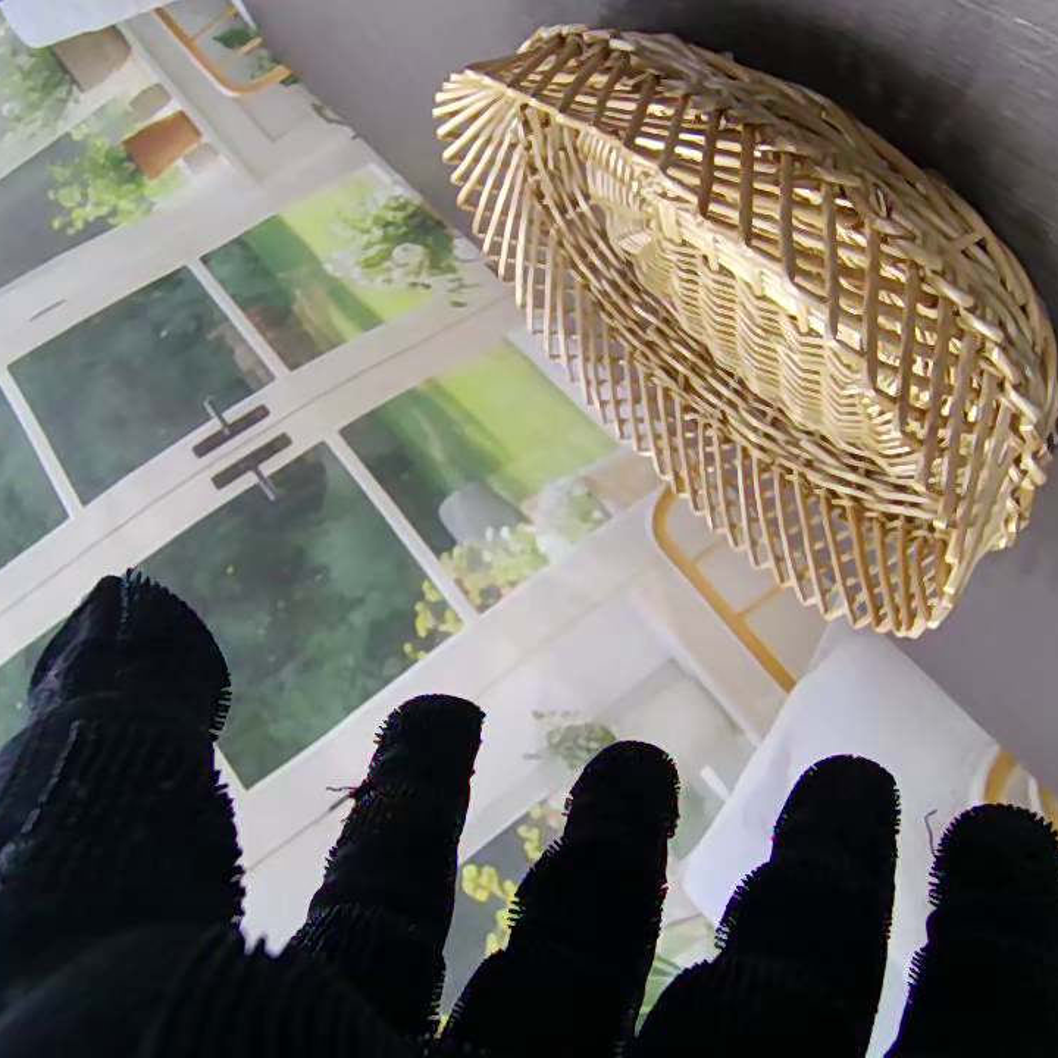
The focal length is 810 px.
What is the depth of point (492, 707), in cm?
57.7
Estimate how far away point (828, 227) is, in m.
0.222
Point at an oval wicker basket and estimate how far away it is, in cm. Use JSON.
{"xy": [761, 324], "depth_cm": 35.9}
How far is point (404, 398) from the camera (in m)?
0.699
